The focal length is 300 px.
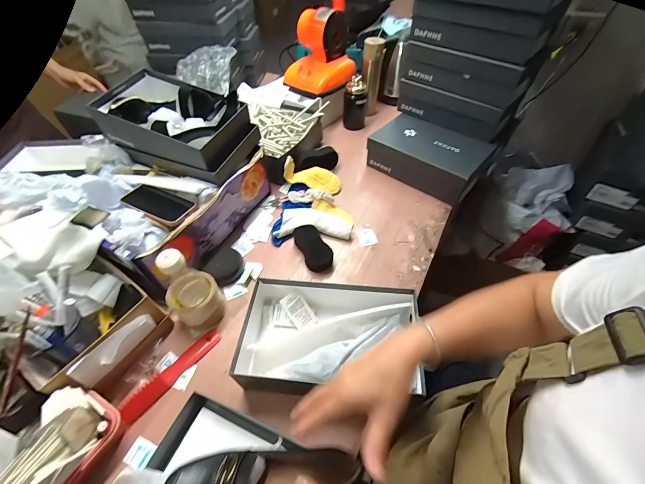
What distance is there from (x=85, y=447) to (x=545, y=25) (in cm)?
114.0

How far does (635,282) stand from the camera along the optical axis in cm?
23.0

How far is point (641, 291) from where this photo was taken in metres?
0.217

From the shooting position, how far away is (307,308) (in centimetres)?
58.1

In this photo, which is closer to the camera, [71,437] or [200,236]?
[71,437]

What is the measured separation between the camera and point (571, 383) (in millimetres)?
238

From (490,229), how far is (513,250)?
0.104 m

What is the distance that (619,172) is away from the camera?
769 mm

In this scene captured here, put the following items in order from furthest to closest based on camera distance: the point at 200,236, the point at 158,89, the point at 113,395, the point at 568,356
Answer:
the point at 158,89, the point at 200,236, the point at 113,395, the point at 568,356

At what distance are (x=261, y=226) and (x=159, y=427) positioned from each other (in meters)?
0.452

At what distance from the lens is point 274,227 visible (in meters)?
0.746

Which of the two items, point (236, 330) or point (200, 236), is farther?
point (200, 236)

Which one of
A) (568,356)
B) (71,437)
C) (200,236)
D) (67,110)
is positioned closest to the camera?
(568,356)

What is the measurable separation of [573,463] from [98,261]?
75.2cm

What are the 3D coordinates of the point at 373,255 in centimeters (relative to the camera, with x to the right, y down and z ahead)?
(12.0, 3.1, 69.0)

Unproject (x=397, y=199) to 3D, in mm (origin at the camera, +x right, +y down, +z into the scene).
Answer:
(204, -117, 812)

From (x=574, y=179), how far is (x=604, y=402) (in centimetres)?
88.2

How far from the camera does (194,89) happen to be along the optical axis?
67.6cm

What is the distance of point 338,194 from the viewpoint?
82.4cm

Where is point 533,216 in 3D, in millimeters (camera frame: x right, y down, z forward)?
(635, -77, 892)

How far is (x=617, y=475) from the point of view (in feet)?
0.598

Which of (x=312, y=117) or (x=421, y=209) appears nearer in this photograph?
(x=421, y=209)

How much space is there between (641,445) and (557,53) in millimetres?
1020
